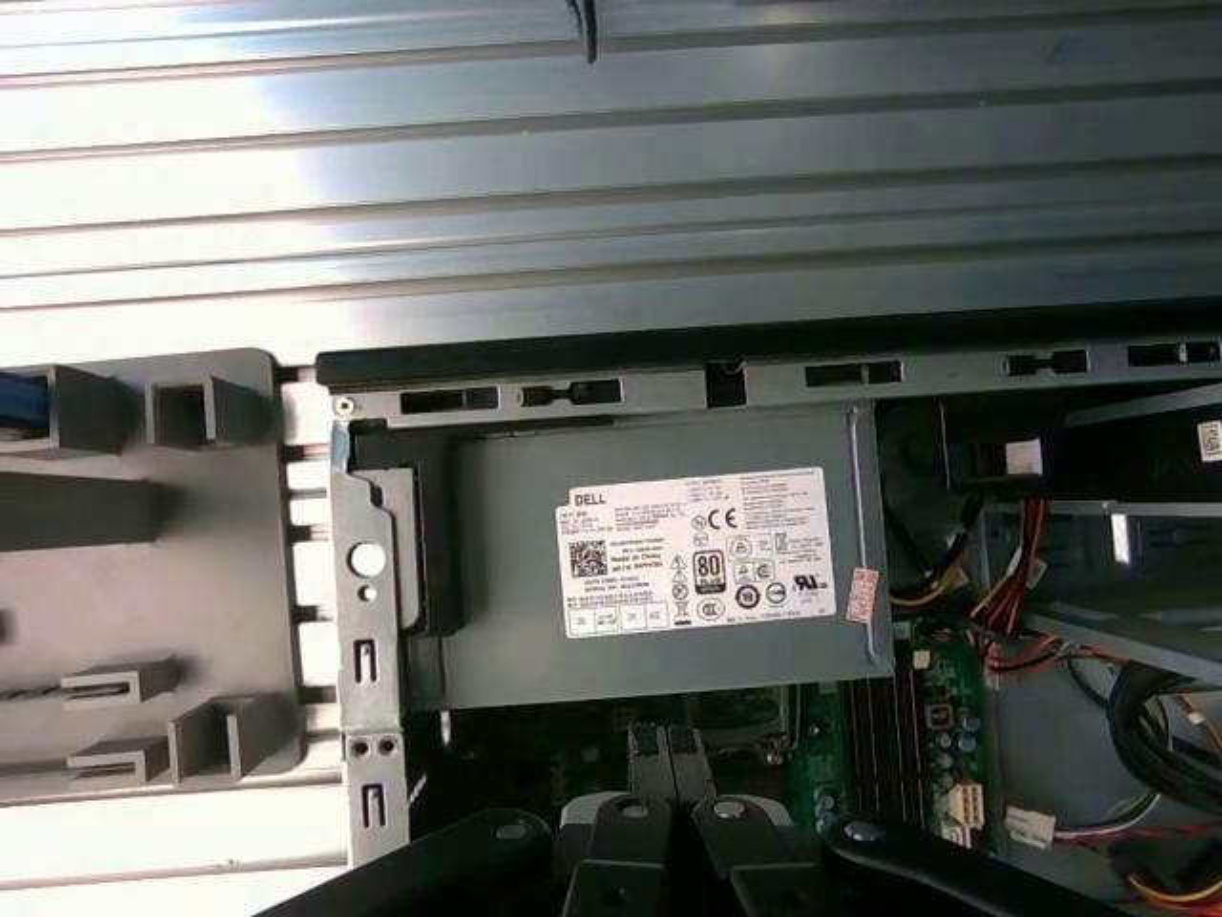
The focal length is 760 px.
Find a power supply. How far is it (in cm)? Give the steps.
Position in the image: (669, 554)
Edges: (462, 569), (873, 539)
Size in the image = sqrt((873 - 462)**2 + (569 - 539)**2) = 412 px
Physical size ~ 11.8 cm
Distance = focal length * physical size / size in the image = 760 * 11.8 / 412 = 21.8 cm
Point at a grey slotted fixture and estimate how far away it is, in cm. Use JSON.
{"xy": [134, 574], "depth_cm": 36.5}
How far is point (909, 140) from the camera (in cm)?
38.5
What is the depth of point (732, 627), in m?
0.21
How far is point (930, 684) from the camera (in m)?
0.35
